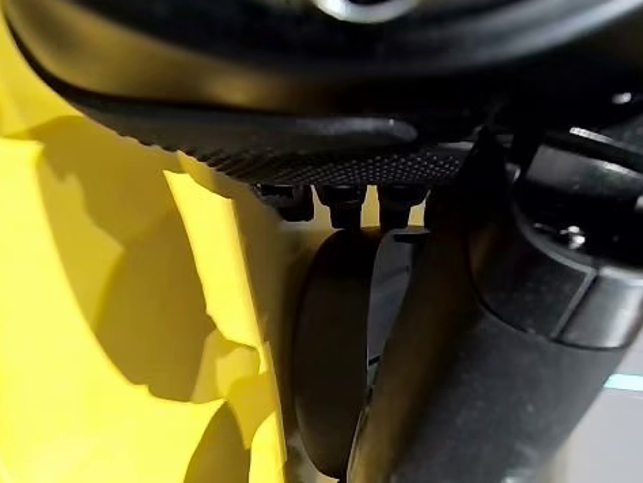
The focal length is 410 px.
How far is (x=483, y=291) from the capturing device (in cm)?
5.9

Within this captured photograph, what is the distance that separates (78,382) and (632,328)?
0.400ft

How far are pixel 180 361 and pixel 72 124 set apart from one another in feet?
0.236

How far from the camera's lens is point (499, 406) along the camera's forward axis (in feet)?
0.216

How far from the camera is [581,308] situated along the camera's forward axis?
54mm

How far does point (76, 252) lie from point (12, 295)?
16 mm

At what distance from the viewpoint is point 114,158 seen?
113 millimetres

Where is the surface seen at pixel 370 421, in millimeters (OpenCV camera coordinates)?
(11, 40, 88)

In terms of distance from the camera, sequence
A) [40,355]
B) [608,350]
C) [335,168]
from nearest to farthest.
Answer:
1. [608,350]
2. [335,168]
3. [40,355]

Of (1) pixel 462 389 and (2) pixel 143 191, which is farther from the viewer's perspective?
(2) pixel 143 191

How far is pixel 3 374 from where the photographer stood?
97 millimetres

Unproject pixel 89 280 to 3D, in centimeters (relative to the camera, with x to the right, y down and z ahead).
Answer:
(-5.7, 1.0, 11.1)

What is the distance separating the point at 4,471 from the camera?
0.099m

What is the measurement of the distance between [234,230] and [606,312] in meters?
0.122

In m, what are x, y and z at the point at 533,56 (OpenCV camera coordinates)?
(0.025, -0.022, 0.047)

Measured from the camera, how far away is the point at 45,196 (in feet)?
0.337

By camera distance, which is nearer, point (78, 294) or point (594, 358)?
point (594, 358)

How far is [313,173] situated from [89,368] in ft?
0.260

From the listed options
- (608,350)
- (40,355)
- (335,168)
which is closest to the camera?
(608,350)

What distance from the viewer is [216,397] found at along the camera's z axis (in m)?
0.150

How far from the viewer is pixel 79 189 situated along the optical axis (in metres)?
0.107

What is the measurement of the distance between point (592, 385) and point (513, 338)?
0.053 ft

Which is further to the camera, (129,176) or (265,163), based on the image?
(129,176)
